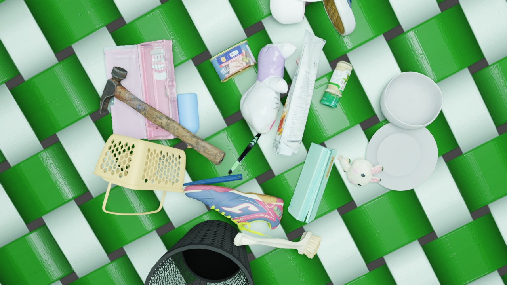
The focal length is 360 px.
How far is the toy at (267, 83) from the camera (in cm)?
82.2
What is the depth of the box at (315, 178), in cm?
88.1
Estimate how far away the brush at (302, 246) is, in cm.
82.2
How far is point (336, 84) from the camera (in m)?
0.847
